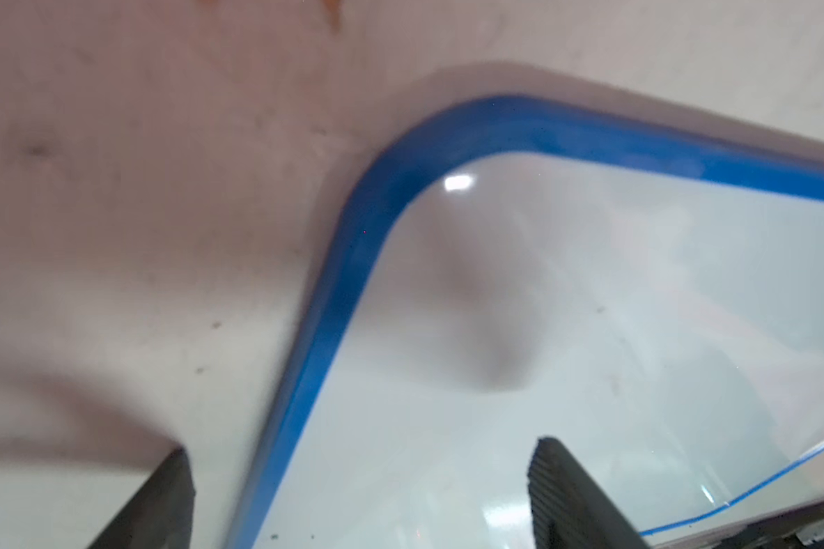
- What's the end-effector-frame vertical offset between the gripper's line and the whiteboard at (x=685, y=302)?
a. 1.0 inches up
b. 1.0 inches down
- a
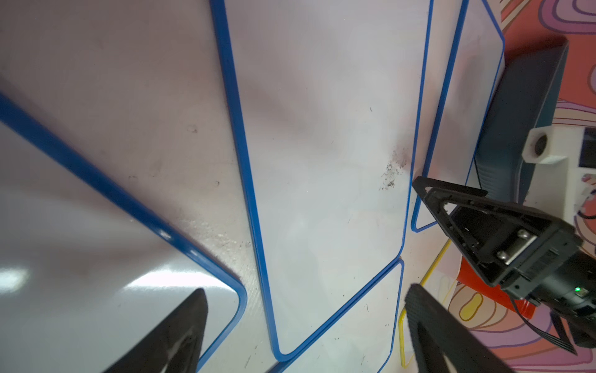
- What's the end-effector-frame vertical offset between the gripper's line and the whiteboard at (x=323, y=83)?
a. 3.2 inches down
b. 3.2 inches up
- b
